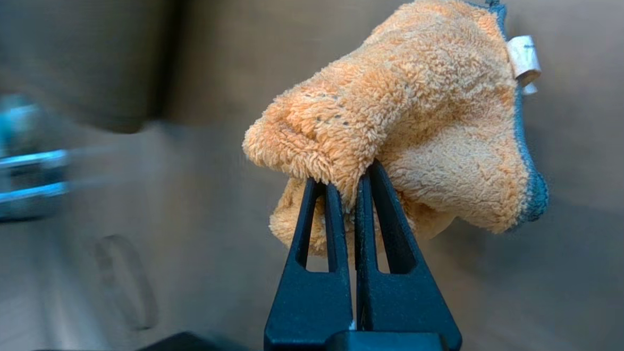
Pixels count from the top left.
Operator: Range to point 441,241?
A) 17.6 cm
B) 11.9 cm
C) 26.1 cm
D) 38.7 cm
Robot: C
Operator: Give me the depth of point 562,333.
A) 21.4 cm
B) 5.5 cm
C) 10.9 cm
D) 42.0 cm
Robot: A
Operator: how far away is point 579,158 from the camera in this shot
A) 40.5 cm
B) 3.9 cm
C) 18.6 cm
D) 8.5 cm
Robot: C
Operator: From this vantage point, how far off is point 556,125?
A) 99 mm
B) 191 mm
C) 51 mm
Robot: B
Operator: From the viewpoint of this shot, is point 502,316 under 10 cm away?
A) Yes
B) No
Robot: B
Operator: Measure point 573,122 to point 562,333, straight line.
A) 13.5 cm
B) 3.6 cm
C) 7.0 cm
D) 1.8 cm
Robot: A
